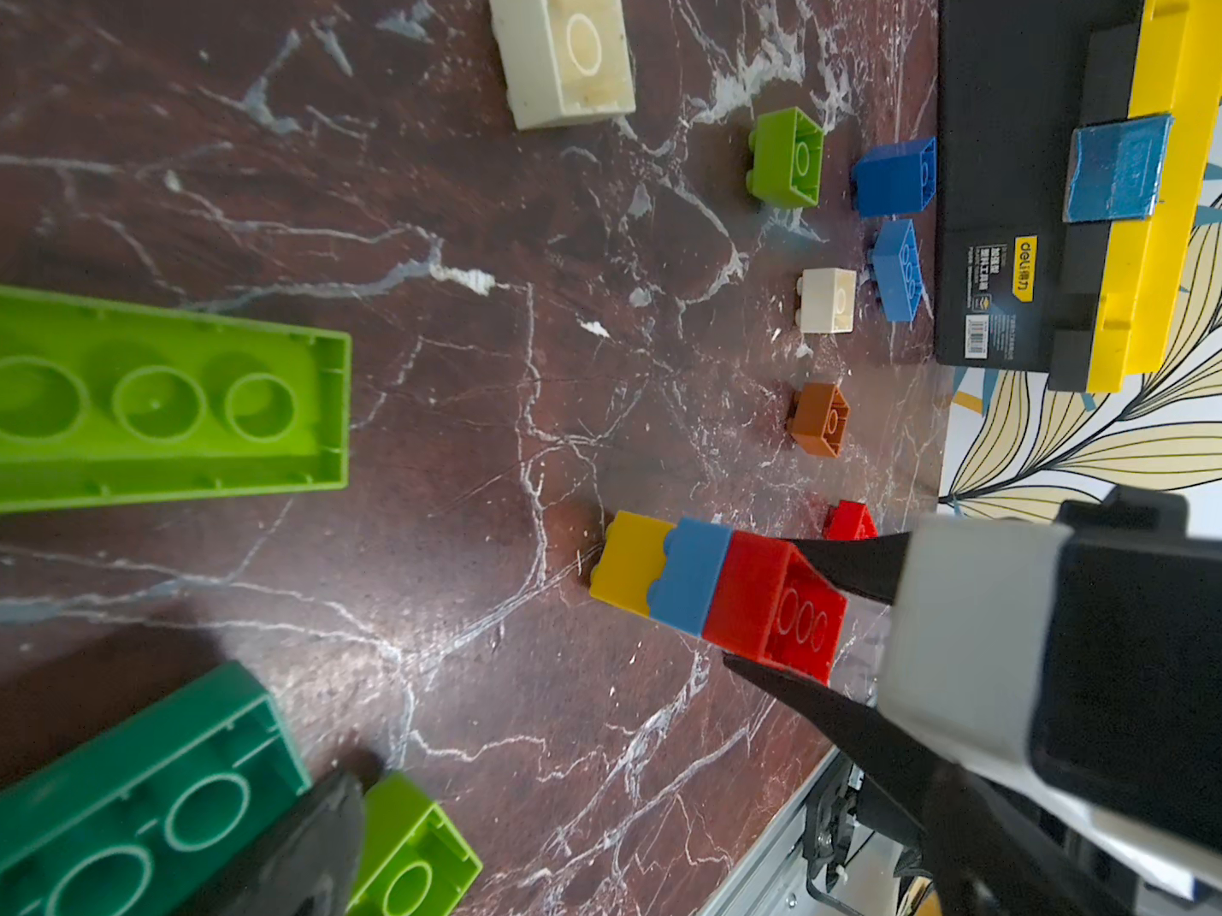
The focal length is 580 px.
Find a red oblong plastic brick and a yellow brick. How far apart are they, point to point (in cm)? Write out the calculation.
Red oblong plastic brick: at (779, 609), depth ≈ 16.2 cm
Yellow brick: at (631, 566), depth ≈ 20.2 cm
Offset in the image plane ≈ 4.3 cm
Depth offset = 20.2 - 16.2 = 4.0 cm
Total distance = sqrt(offset in the image plane^2 + depth offset^2) = sqrt(4.3^2 + 4.0^2) = 5.9 cm
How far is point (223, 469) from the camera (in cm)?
11.2
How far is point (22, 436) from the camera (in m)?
0.090
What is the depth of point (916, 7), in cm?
42.4
